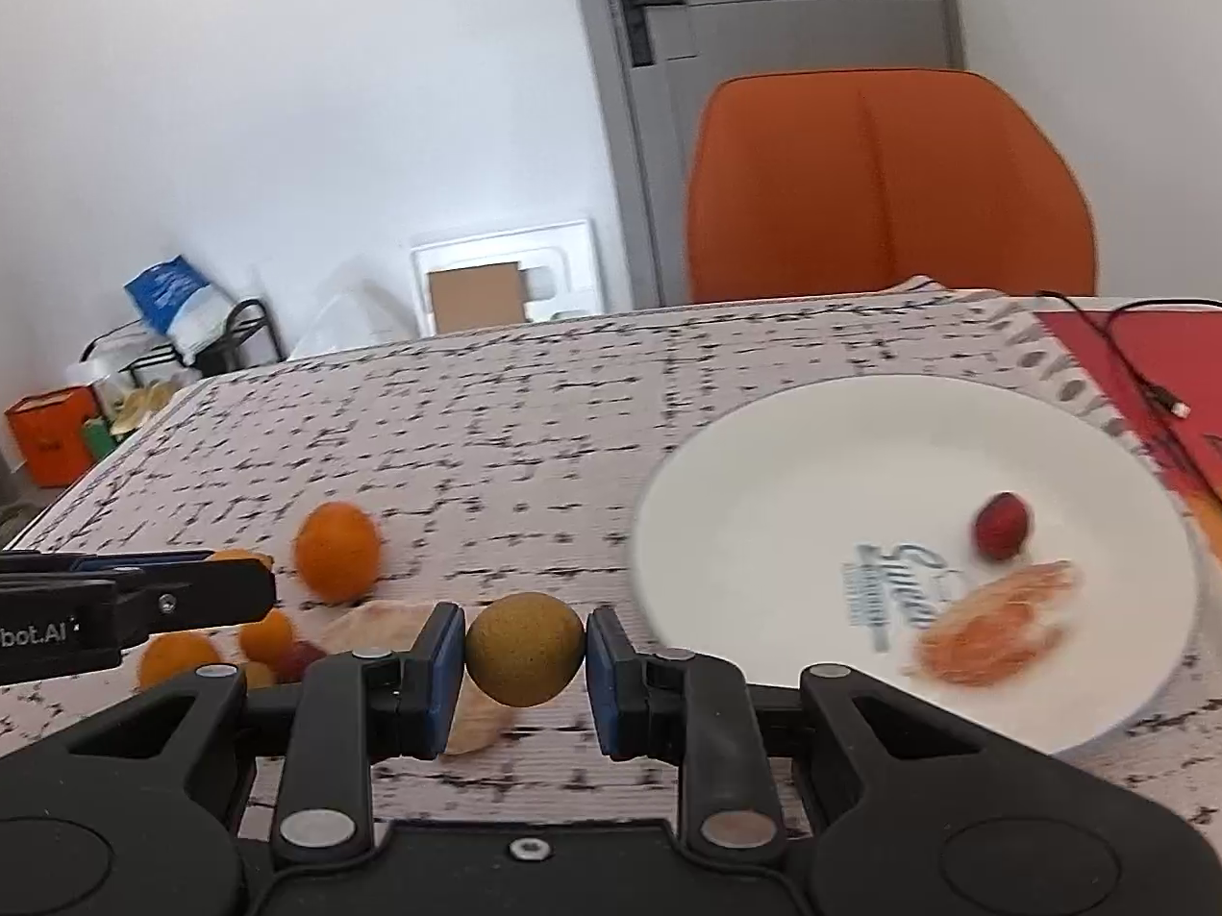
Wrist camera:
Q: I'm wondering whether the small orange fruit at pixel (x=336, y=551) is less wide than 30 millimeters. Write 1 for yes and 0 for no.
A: 0
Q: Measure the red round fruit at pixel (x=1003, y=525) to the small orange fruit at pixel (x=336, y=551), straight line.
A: 260 millimeters.
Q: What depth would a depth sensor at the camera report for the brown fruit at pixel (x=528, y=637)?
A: 125 millimeters.
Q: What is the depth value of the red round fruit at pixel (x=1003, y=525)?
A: 218 millimeters.
